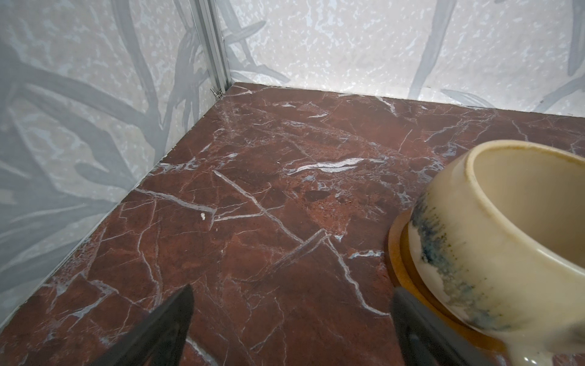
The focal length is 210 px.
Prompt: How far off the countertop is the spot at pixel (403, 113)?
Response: around 0 mm

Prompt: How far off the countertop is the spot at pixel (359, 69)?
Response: around 24 mm

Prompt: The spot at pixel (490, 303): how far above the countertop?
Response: around 67 mm

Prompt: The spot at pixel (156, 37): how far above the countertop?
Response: around 92 mm

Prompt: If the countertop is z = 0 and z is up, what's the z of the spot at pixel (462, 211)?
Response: around 90 mm

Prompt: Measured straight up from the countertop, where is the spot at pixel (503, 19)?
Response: around 102 mm

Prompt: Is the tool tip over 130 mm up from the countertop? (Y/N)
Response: N

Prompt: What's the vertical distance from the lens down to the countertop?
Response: around 177 mm

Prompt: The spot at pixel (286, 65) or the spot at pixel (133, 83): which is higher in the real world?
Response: the spot at pixel (133, 83)

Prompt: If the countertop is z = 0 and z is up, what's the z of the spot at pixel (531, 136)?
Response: around 0 mm

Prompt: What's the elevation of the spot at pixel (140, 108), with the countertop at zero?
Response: around 29 mm

